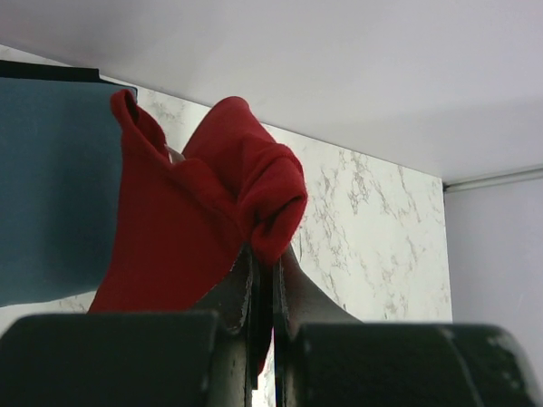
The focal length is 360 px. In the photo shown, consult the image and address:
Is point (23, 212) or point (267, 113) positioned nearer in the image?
point (23, 212)

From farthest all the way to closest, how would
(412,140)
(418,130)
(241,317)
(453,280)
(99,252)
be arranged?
(453,280) > (412,140) > (418,130) > (99,252) > (241,317)

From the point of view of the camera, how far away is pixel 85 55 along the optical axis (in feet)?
1.40

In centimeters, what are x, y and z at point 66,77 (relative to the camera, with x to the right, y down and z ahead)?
(-22.2, -13.7, 38.0)

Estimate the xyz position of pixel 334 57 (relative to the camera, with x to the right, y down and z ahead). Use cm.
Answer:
(7.5, -17.3, 41.8)

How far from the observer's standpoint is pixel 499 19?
0.34 metres

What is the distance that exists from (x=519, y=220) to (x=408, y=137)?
0.44 metres

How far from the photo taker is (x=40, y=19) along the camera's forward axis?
1.189ft

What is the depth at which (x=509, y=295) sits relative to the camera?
86.2cm

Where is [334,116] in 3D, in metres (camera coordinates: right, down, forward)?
(0.104, -0.144, 0.587)

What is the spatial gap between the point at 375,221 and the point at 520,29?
467mm

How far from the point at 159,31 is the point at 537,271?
93.1cm

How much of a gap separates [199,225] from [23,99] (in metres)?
0.26

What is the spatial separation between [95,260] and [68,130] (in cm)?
13.1

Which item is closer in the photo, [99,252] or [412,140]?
[99,252]

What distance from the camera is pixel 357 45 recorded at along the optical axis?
394 millimetres

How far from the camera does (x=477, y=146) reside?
700 millimetres

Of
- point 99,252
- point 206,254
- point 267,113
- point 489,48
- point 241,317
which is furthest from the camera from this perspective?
point 267,113

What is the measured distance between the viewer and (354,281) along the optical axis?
2.313ft

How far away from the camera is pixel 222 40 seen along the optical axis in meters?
0.39

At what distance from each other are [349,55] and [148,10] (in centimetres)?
22.4

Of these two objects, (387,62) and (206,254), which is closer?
(206,254)

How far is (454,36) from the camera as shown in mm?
370
